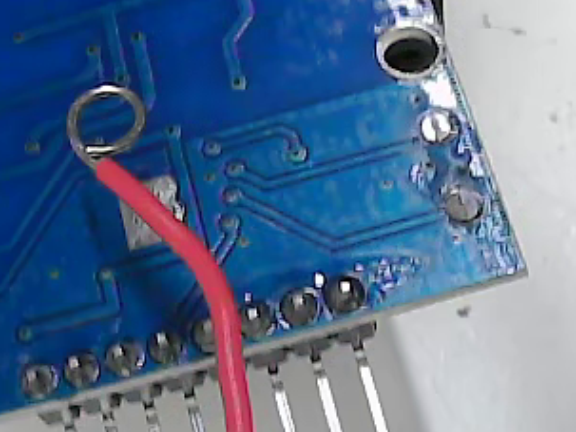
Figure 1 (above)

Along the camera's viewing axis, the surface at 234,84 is 16.4 cm out.
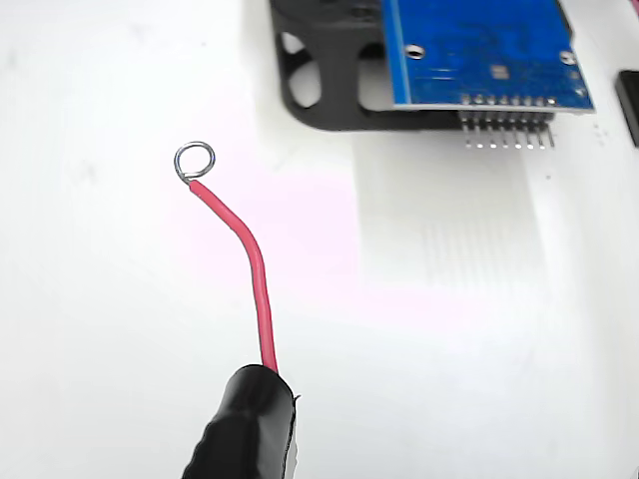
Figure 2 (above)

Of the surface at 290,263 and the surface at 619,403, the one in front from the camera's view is the surface at 619,403.
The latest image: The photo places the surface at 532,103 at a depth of 27.8 cm.
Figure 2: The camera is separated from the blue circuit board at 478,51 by 29.6 cm.
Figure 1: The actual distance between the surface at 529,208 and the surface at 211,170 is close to 9.1 cm.
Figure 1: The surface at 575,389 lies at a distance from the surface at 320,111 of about 8.4 cm.
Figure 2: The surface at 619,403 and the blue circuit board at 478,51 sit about 17.3 cm from each other.
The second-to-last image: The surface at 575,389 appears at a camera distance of 21.9 cm.
